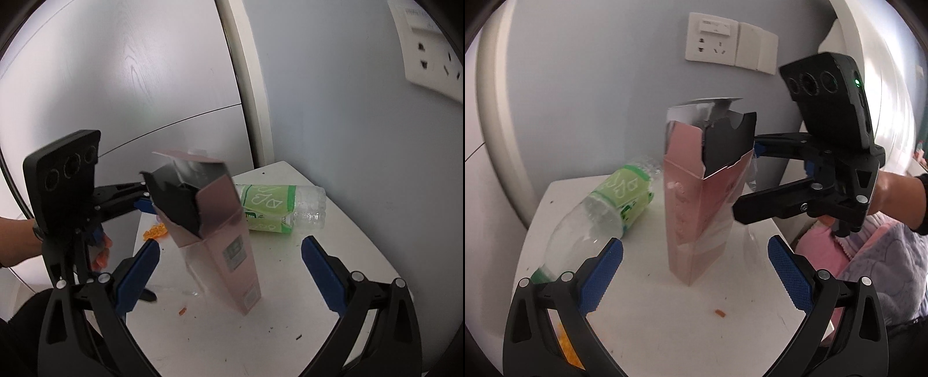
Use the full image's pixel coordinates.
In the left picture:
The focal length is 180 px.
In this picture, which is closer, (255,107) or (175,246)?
(175,246)

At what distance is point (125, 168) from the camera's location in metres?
0.438

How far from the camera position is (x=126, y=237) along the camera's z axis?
1.854 ft

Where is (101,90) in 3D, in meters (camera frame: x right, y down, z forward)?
(-0.347, -0.272, 0.324)

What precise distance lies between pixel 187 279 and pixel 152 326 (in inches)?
3.34

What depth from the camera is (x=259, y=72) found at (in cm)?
36.4

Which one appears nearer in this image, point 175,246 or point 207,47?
point 175,246

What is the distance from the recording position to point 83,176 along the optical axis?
5.15 inches

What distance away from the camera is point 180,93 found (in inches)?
15.56

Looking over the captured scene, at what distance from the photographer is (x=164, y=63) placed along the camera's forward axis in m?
0.345

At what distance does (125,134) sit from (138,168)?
10.4 cm

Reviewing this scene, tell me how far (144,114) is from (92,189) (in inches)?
12.76

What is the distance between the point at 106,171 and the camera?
42.3cm

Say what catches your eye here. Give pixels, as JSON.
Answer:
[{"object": "orange scrap", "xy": [155, 232]}]

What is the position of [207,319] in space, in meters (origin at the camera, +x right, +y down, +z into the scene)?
(-0.025, 0.138, 0.156)

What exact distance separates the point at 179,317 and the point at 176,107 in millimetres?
447

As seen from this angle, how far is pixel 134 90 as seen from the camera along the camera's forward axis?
357 mm
